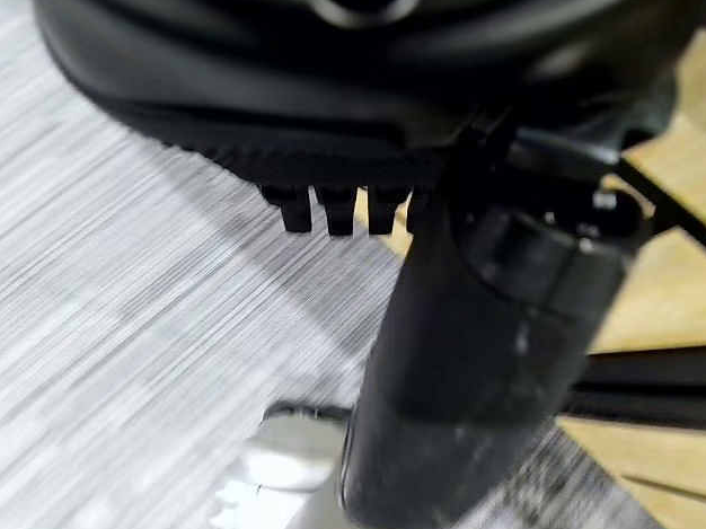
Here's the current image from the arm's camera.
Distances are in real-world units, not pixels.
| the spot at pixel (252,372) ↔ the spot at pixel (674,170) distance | 59.2 cm |
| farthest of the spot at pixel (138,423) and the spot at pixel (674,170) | The spot at pixel (138,423) |
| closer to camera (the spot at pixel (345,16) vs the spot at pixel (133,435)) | The spot at pixel (345,16) |
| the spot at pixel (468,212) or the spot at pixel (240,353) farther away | The spot at pixel (240,353) |
